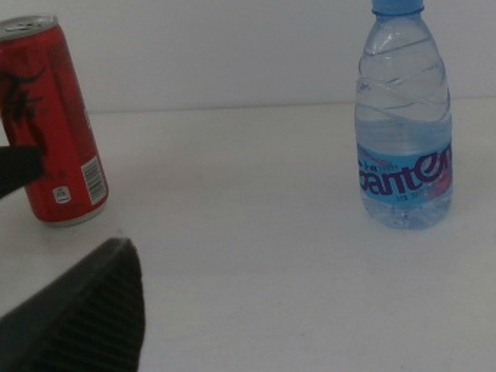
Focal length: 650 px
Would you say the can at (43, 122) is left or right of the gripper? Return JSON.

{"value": "left"}

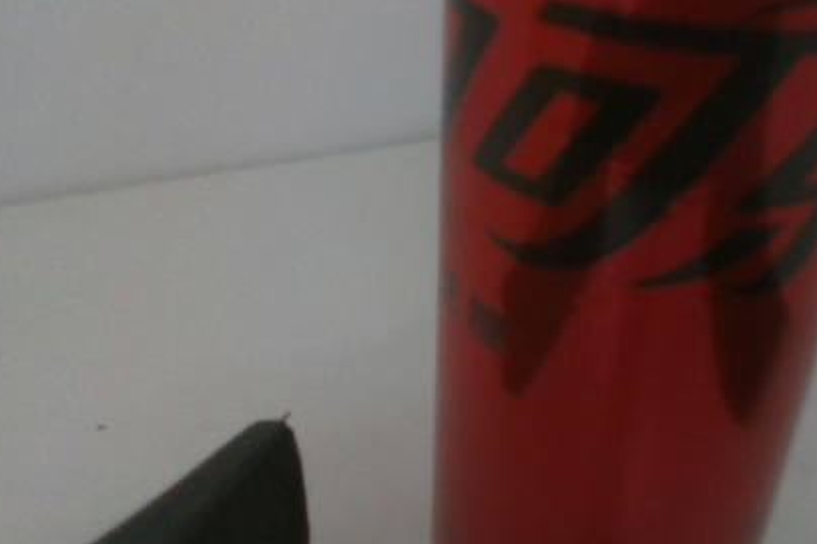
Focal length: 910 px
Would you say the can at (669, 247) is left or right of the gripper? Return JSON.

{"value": "right"}

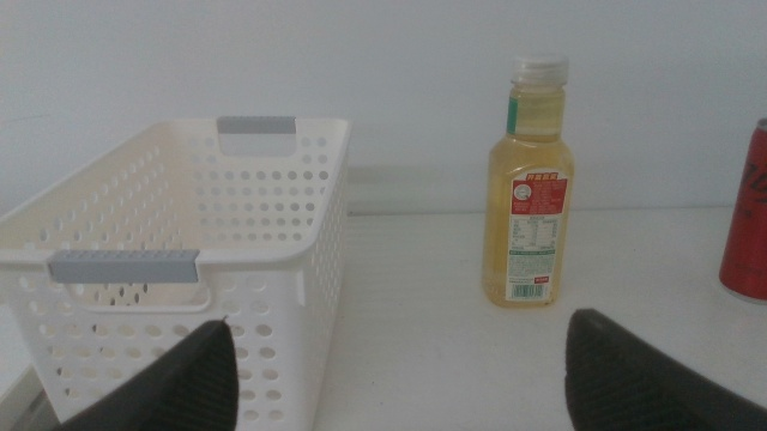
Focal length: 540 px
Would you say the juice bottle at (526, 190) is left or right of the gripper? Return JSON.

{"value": "right"}

